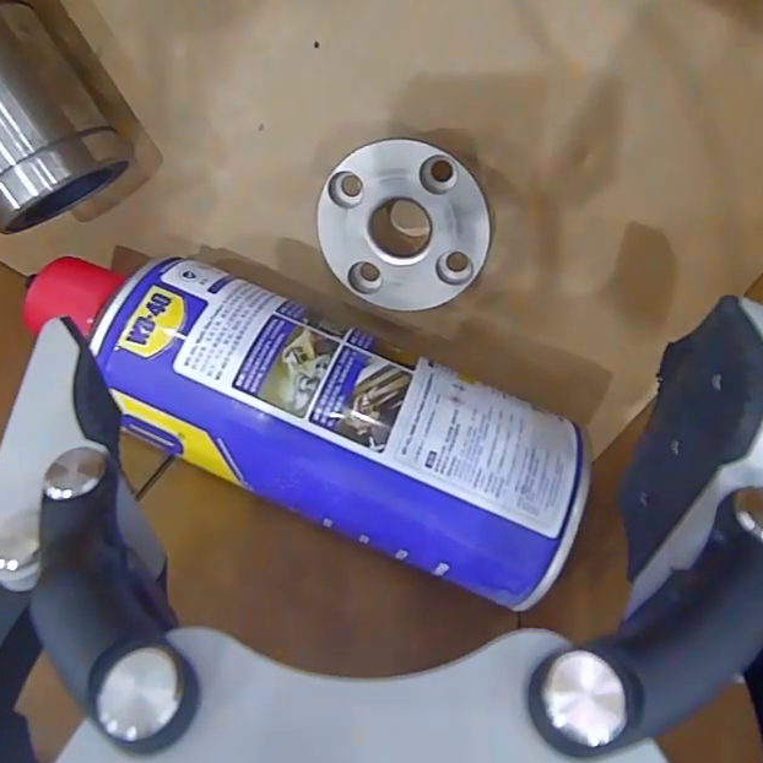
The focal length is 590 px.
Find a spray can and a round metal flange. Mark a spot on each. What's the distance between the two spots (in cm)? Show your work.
Spray can: at (434, 469), depth ≈ 17.4 cm
Round metal flange: at (401, 212), depth ≈ 19.8 cm
Offset across the image ≈ 8.0 cm
Depth offset = 19.8 − 17.4 = 2.4 cm
Total distance = √(offset across the image² + depth offset²) = √(8.0² + 2.4²) = 8.4 cm
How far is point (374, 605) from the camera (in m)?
0.194
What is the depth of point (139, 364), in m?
0.179
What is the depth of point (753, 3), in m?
0.156
